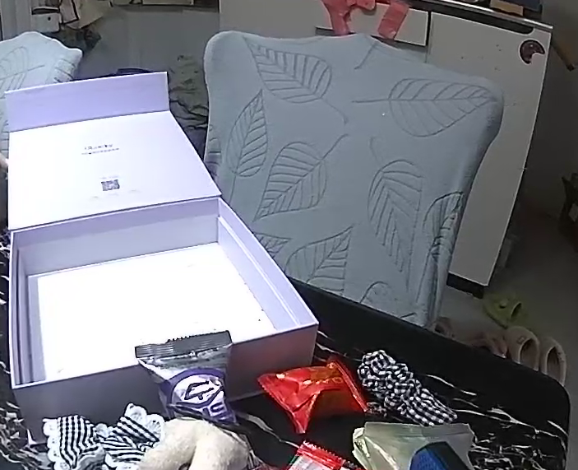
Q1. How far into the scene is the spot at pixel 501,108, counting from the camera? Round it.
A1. Roughly 24in.

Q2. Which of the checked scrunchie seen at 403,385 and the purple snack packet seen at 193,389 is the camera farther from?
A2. The checked scrunchie is further.

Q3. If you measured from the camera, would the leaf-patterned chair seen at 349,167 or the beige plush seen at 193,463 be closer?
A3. The beige plush, by the look of it.

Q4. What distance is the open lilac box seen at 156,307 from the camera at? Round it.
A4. Roughly 18in from the viewpoint.

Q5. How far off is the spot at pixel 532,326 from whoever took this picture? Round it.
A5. Its depth is about 66in.

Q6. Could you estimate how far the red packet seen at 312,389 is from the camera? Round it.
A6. Maybe 14in.

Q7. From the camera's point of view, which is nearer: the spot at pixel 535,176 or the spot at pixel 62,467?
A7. The spot at pixel 62,467 is closer to the camera.

